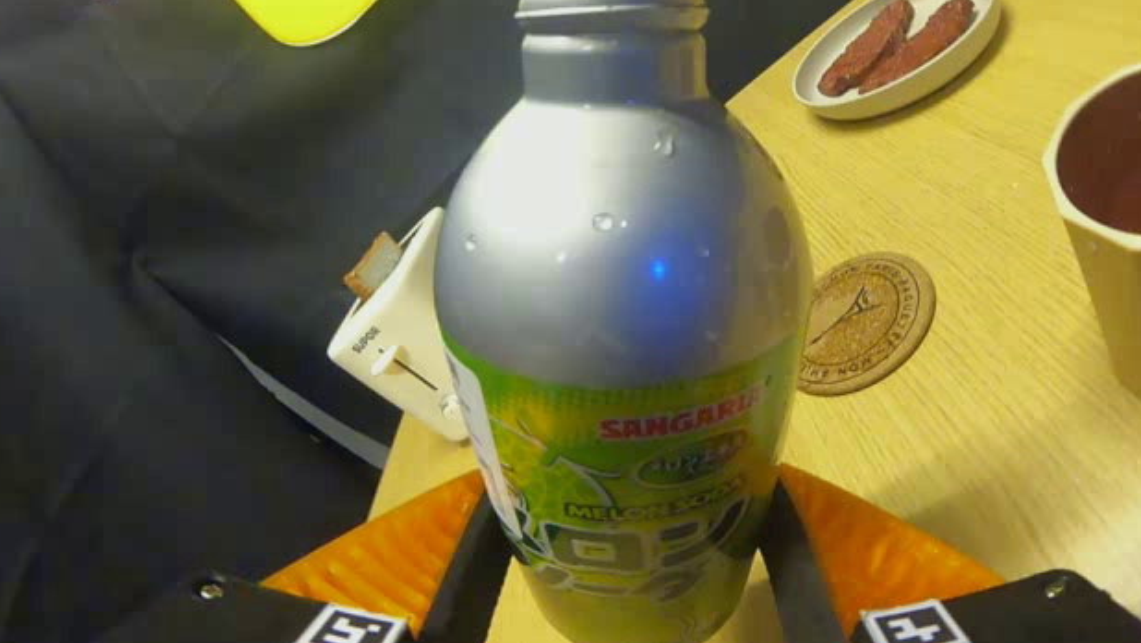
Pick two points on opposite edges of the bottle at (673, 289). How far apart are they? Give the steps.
True span ≈ 5.6 cm
Opposite edges: (440, 245), (805, 314)
Span in pixels = √((805 − 440)² + (314 − 245)²) = 371 px
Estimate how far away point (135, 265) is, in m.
0.718
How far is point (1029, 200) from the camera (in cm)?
28.2
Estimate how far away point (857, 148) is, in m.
0.447
